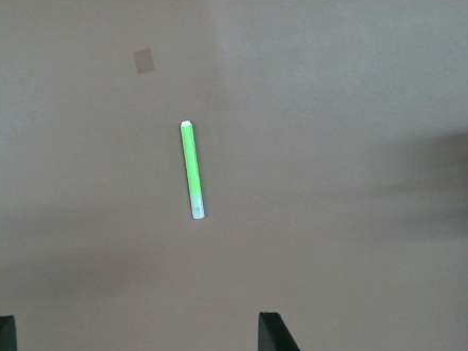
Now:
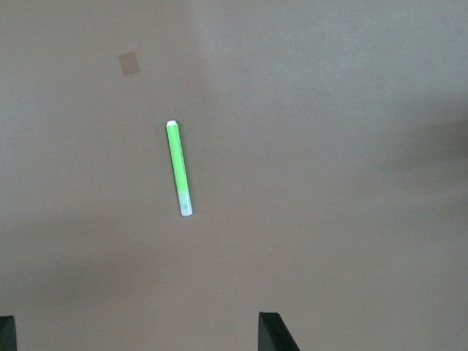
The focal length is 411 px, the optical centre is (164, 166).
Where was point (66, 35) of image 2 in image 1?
[80, 30]
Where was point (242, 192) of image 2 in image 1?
[256, 197]
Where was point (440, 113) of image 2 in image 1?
[461, 122]
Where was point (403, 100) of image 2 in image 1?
[424, 108]
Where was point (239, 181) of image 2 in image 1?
[253, 185]
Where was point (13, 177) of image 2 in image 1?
[21, 174]
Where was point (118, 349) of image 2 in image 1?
out of view
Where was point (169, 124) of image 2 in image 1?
[183, 124]
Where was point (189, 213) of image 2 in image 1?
[201, 216]
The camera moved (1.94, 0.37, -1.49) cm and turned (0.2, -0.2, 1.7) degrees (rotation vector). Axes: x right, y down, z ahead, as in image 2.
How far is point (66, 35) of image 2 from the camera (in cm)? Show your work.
Same point in image 1: (80, 30)
Lens distortion: small
With the camera's turn undone = (80, 30) rotated by (-0.2, 0.2, -1.7) degrees = (78, 34)
Shift in x = 78 − 66 = 12 px
Pixels from centre = 78 − 164 = -86 px
Depth = (focal length × move right − pixels from centre × move ahead) ÷ shift = (411 × 1.94 − (-86) × (-1.49)) ÷ 12 = (797.34 − 128.14) ÷ 12 = 669.2 ÷ 12 = 55.8 cm
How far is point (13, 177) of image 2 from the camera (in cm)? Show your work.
Same point in image 1: (21, 174)
Lens distortion: small
With the camera's turn undone = (21, 174) rotated by (-0.2, 0.2, -1.7) degrees = (23, 180)
Shift in x = 23 − 13 = 10 px
Pixels from centre = 23 − 164 = -141 px
Depth = (focal length × move right − pixels from centre × move ahead) ÷ shift = (411 × 1.94 − (-141) × (-1.49)) ÷ 10 = (797.34 − 210.09) ÷ 10 = 587.25 ÷ 10 = 58.7 cm
